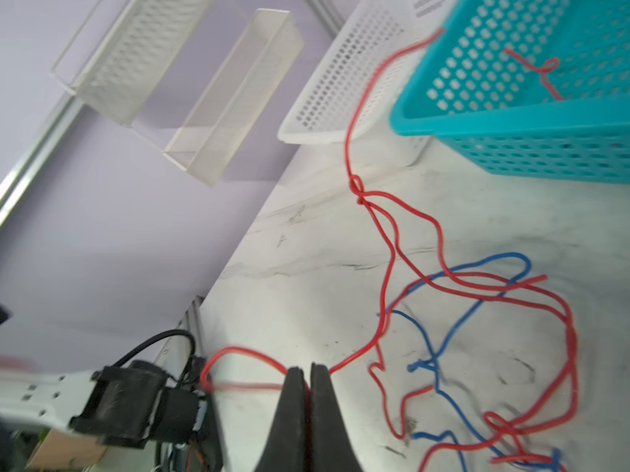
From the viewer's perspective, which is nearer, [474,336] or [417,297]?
[474,336]

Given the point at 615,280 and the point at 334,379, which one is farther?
the point at 334,379

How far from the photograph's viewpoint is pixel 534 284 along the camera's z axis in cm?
19.5

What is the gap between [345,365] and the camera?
271 mm

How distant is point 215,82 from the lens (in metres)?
0.54

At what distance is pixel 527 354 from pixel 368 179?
262mm

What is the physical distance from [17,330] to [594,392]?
83.6 cm

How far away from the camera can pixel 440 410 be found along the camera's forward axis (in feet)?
0.65

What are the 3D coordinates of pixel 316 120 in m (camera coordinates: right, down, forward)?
(0.002, -0.194, 0.471)

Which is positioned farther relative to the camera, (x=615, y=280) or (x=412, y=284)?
(x=412, y=284)

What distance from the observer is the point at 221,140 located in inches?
18.20

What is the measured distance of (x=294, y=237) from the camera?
1.514 feet

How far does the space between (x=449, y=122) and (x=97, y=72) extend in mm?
460

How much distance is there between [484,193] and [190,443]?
0.47 meters

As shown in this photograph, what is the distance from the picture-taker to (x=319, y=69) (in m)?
0.46

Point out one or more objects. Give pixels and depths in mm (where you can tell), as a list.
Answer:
- red cable (357, 355)
- teal basket (545, 118): 131 mm
- desk (340, 253): 356 mm

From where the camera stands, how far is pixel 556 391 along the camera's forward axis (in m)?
0.16

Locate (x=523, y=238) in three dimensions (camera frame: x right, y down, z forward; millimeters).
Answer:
(162, 2, 213)
